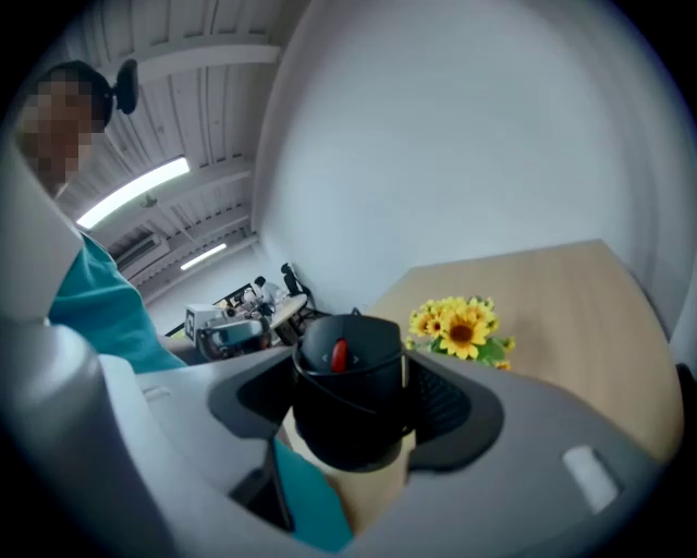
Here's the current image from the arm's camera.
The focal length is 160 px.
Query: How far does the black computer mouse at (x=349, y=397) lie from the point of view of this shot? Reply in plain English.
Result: Roughly 0.08 metres.
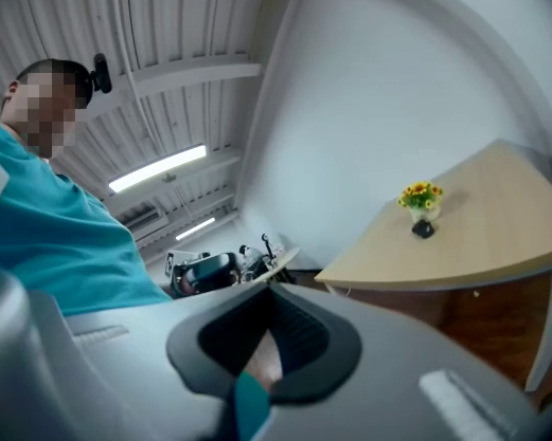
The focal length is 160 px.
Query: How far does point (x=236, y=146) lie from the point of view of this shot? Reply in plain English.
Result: Roughly 2.79 metres.
